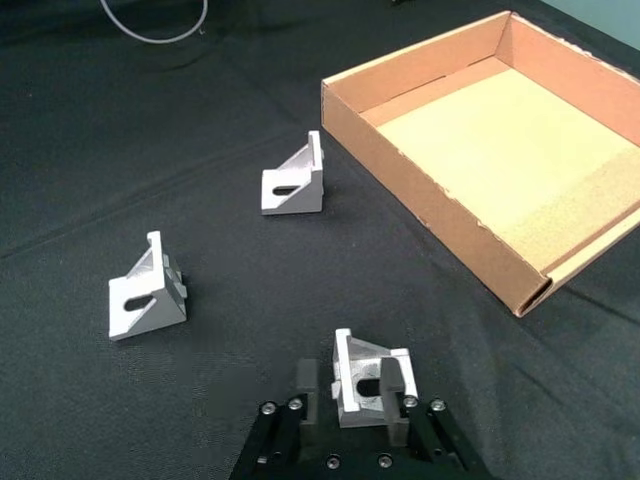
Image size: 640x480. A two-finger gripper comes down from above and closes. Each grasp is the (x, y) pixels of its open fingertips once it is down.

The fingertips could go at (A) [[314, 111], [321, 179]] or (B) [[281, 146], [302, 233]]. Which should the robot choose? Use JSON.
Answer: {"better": "B", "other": "finger_hits_object"}

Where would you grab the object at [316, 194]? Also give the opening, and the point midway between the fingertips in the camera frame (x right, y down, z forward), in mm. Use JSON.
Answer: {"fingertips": [[296, 147], [301, 228]], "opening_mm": 72, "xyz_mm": [-14, -37, 262]}

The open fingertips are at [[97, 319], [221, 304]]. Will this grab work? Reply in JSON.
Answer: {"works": true}

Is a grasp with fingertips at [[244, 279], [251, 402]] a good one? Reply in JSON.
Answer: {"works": false, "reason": "misses"}

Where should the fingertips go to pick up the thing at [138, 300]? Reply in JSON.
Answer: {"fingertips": [[101, 258], [217, 334]]}

